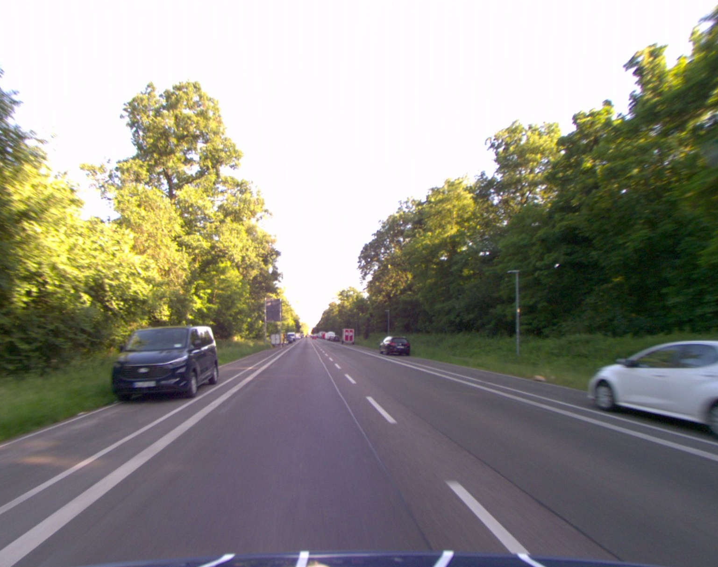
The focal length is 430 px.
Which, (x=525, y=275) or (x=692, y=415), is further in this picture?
(x=525, y=275)

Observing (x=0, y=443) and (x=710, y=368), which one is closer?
(x=0, y=443)

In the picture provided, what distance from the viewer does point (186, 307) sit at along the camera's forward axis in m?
31.9

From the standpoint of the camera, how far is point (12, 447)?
6.21 metres

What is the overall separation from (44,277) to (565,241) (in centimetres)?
2927

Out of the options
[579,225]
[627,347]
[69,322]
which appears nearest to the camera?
[69,322]

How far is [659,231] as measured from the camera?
73.1ft

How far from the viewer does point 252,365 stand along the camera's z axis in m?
23.0

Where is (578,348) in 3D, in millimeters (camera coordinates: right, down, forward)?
(9965, 3164, 21018)

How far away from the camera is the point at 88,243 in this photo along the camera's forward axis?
1701 centimetres

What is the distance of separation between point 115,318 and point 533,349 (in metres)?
23.3

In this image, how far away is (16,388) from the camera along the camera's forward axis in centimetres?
1202

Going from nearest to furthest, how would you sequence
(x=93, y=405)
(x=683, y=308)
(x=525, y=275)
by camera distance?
(x=93, y=405) → (x=683, y=308) → (x=525, y=275)

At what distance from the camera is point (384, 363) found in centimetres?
2266

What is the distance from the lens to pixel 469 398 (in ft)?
36.1

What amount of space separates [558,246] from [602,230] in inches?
139

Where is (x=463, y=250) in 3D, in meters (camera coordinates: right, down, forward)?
(10.39, -3.20, 46.82)

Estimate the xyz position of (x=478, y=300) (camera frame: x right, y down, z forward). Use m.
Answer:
(9.71, 1.58, 37.42)

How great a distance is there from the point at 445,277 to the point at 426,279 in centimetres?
192

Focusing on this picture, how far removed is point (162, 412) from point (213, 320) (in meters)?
38.1

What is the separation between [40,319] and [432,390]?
48.0 feet

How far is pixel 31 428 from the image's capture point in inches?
274

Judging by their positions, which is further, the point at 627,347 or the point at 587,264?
the point at 587,264
